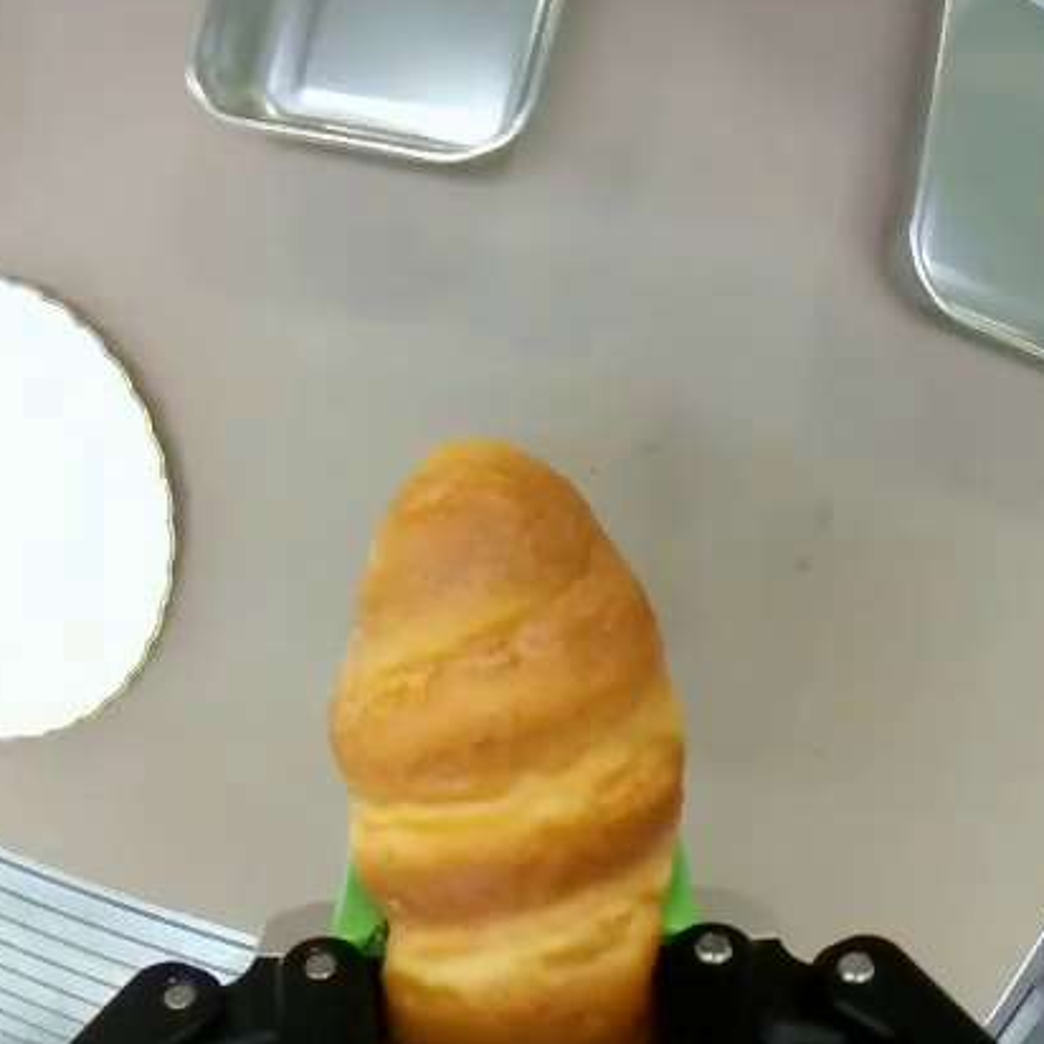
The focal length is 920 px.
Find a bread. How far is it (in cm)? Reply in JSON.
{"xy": [505, 725], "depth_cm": 10.0}
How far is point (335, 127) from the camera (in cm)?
32.7
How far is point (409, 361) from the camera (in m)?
0.357
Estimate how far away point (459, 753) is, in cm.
10.0
